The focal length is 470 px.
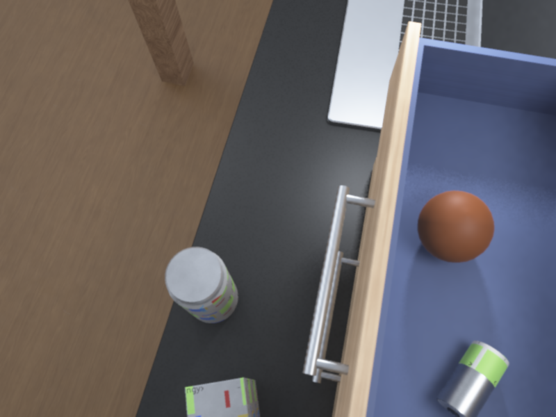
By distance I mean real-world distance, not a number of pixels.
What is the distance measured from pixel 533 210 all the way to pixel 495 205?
0.124 ft

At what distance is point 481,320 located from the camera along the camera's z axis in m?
0.436

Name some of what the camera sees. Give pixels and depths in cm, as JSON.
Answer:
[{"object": "jar", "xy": [201, 284], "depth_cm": 52.6}, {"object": "battery", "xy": [472, 380], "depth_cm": 38.7}, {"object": "ball", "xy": [455, 226], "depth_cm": 40.3}]

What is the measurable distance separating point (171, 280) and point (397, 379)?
262mm

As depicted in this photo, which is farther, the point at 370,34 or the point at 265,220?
the point at 370,34

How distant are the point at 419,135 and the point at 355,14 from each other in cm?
42.2

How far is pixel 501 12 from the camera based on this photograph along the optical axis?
73.8cm

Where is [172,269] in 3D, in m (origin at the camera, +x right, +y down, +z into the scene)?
(-0.120, 0.069, 0.533)

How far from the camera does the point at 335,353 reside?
64.1 cm

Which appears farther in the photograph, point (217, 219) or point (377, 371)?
point (217, 219)

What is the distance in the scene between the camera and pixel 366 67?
0.793 meters

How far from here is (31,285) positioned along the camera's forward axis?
4.971 feet

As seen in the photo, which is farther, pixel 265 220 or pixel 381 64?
pixel 381 64

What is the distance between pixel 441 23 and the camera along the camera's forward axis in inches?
32.35

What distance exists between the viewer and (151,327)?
1460 millimetres

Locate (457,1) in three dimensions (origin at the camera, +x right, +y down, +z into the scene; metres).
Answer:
(0.322, -0.372, 0.840)

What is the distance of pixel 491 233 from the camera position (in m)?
0.411

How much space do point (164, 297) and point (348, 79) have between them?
0.990 metres
